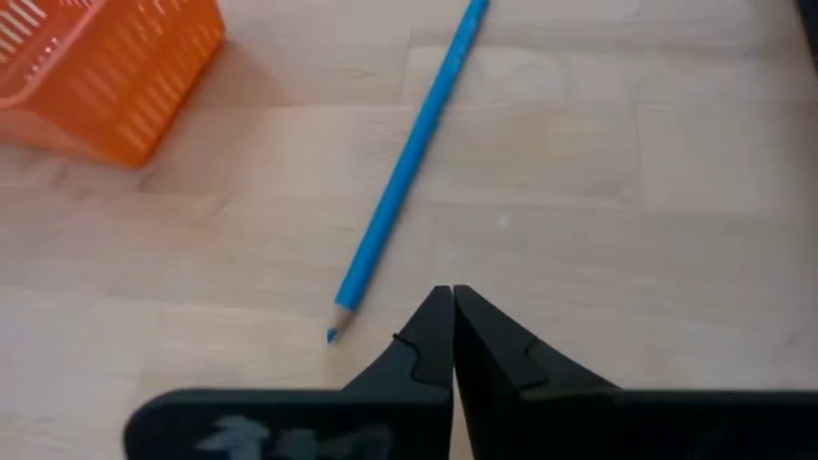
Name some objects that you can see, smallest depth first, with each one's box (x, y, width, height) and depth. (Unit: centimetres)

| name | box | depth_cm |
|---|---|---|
| blue pencil | [327, 0, 163, 342] | 14.5 |
| orange plastic basket | [0, 0, 225, 166] | 15.7 |

